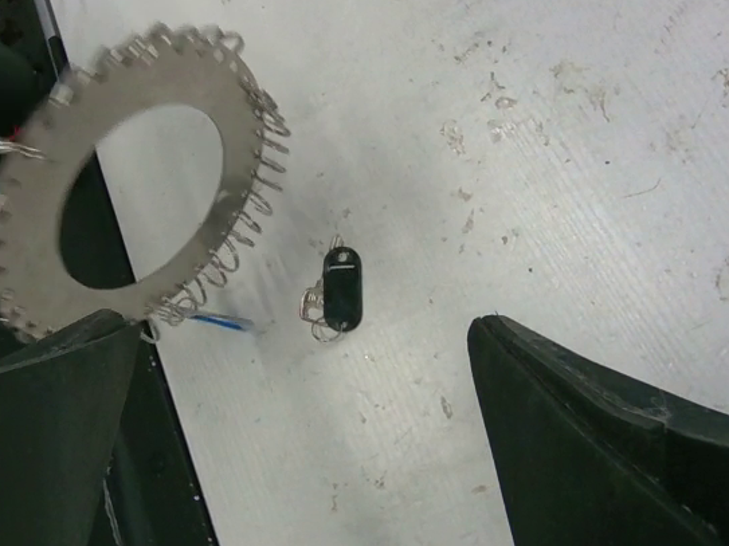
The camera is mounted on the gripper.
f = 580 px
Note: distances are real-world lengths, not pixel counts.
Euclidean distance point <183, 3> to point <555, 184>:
291 millimetres
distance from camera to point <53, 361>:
101 millimetres
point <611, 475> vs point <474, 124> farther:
Point <474, 124>
